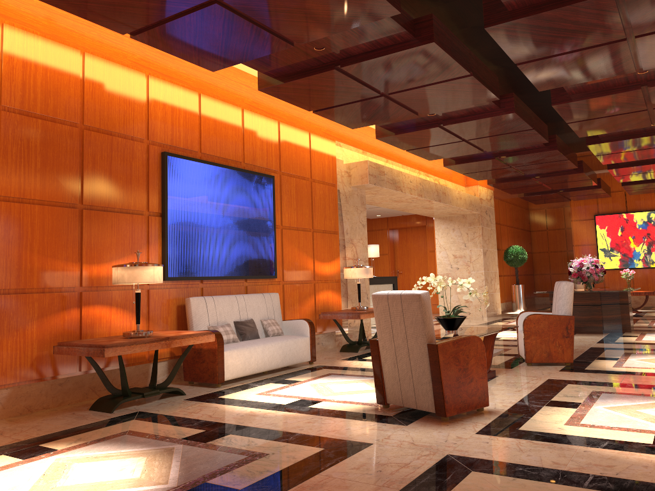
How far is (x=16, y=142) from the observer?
5.03 m

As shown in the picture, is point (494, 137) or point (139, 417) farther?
point (494, 137)

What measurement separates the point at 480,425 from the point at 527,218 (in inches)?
704

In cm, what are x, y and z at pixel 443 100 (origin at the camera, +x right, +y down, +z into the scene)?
(146, -155, 713)

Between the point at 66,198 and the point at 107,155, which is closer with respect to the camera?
the point at 66,198

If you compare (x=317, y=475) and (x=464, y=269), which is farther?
(x=464, y=269)

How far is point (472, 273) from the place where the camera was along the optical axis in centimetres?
1505

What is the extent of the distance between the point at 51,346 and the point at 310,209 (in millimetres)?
4542

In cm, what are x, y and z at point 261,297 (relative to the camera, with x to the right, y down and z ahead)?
(-85, 96, 727)

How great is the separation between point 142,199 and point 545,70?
4.62 meters

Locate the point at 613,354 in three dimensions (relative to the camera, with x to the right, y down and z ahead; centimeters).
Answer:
(367, 169, 729)

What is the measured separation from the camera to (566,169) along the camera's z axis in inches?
477

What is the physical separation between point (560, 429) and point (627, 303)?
7130 mm

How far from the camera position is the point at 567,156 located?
36.3 feet

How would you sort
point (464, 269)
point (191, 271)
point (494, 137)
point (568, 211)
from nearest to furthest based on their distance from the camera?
point (191, 271) < point (494, 137) < point (464, 269) < point (568, 211)

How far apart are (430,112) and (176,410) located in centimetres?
496

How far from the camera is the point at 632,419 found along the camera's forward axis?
406 cm

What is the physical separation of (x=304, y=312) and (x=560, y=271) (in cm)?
1470

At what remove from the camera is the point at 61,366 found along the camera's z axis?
17.1 feet

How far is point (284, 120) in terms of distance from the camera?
852cm

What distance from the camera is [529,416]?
423 centimetres

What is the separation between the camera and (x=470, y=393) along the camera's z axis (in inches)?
169

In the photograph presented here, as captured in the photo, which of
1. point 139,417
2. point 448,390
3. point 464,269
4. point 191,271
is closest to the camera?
point 448,390
